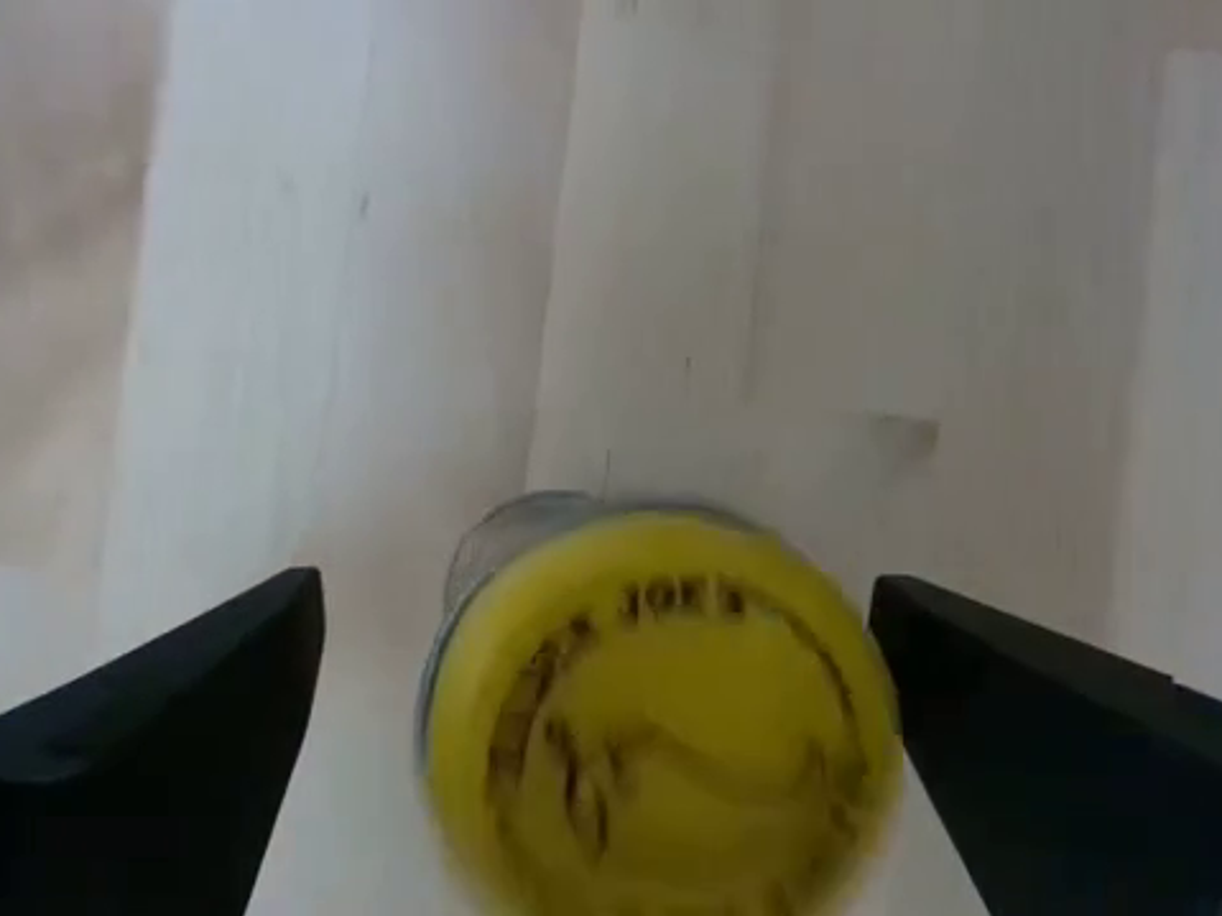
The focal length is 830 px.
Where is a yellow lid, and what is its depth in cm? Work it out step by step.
Position in the image: (662, 736)
Edge pixels: (429, 714), (891, 714)
Span in the image = 891 − 429 = 462 px
Physical span ≈ 4.7 cm
Distance = focal length × physical span ÷ span in the image = 830 × 4.7 ÷ 462 = 8.4 cm
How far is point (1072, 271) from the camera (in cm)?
19.4
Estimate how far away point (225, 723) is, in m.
0.079
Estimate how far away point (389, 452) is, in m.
0.186
